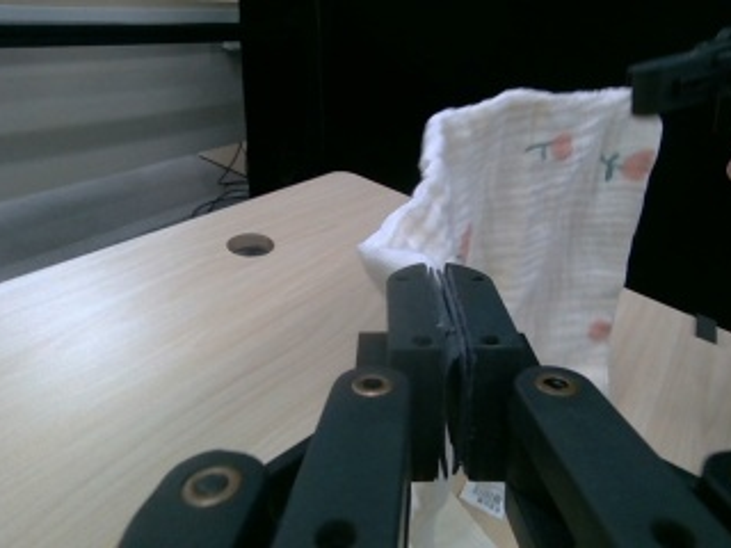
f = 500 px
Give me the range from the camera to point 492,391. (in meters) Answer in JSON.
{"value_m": 0.070}
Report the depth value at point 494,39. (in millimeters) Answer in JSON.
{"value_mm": 915}
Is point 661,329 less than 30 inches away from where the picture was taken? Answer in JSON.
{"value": true}
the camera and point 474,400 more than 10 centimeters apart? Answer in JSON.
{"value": false}
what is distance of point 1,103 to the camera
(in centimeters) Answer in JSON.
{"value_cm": 128.1}
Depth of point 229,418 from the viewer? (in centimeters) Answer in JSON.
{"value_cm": 34.2}
